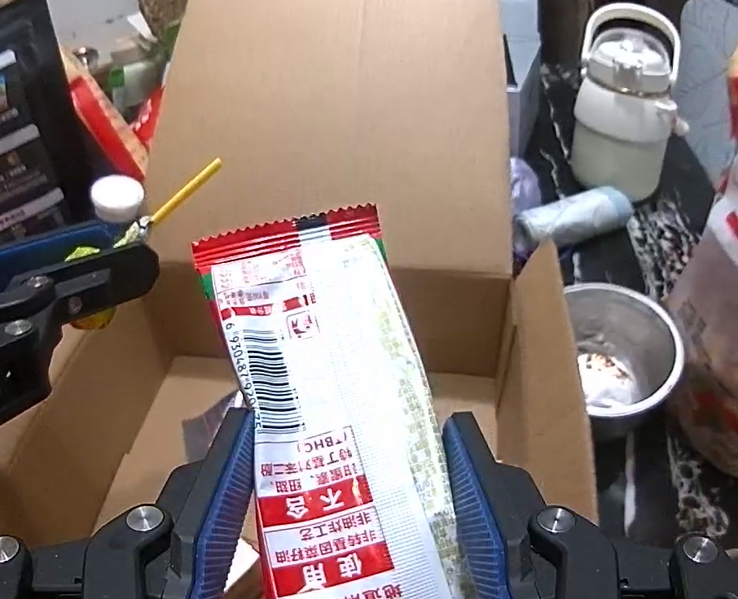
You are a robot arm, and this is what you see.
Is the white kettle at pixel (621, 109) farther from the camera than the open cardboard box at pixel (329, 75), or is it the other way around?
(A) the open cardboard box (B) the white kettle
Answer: (B) the white kettle
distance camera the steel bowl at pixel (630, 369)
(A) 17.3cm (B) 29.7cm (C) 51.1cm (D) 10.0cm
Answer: (B) 29.7cm
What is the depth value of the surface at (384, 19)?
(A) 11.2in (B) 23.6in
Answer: (A) 11.2in
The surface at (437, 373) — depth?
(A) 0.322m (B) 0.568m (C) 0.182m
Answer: (A) 0.322m
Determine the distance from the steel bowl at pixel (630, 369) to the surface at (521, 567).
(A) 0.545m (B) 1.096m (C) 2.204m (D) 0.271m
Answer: (D) 0.271m
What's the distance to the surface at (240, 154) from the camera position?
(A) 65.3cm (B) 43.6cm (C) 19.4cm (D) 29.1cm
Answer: (D) 29.1cm
